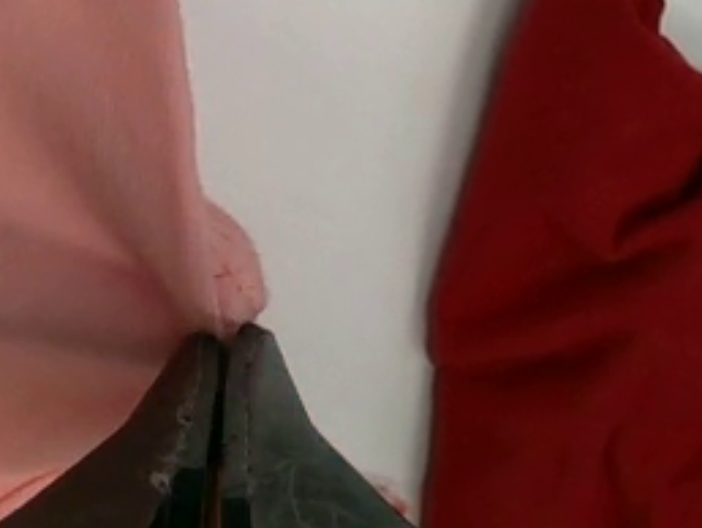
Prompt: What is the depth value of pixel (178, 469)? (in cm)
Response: 9.4 cm.

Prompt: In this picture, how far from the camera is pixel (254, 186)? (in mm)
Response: 234 mm.

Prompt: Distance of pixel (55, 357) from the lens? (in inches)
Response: 6.8 in.

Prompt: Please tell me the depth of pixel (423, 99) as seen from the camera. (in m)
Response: 0.254 m.

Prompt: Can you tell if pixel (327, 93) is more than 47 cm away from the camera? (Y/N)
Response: N.

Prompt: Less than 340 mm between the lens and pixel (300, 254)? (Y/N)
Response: Y.

